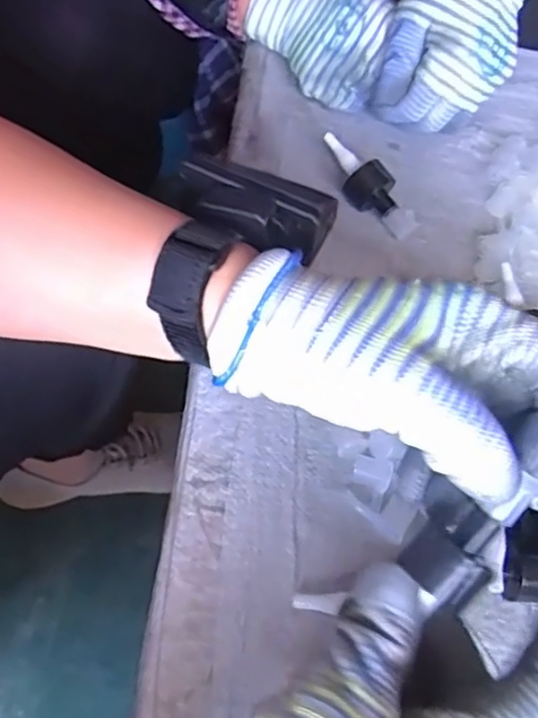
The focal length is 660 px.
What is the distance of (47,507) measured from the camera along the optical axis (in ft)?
2.323

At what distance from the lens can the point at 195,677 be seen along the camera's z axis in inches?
12.00

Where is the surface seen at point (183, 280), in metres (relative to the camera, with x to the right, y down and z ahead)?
(-0.034, -0.031, 0.255)

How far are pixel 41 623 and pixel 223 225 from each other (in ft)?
1.846

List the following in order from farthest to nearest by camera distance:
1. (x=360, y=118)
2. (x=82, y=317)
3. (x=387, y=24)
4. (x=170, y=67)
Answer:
1. (x=170, y=67)
2. (x=360, y=118)
3. (x=387, y=24)
4. (x=82, y=317)

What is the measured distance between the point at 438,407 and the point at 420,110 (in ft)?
0.979

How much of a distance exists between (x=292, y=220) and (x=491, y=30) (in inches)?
9.92

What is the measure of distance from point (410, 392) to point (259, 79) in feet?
1.211

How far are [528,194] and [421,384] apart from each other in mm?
303

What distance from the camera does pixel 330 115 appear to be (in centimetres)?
49.5

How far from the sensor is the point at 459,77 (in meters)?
0.431

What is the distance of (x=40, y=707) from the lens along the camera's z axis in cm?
64.6

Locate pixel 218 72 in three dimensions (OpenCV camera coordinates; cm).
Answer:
(-5.0, -28.3, 64.4)

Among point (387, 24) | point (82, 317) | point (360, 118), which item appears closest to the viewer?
point (82, 317)

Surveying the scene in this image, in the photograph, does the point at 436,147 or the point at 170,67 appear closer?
the point at 436,147

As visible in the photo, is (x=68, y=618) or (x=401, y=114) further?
(x=68, y=618)

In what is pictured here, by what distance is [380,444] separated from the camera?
0.359m

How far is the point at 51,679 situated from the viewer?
0.657m

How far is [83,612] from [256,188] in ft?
1.795

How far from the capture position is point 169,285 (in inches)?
10.08

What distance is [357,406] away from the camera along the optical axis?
233mm

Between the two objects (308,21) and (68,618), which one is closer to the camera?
(308,21)

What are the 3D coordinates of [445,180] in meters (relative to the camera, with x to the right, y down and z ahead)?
(0.127, -0.129, 0.481)
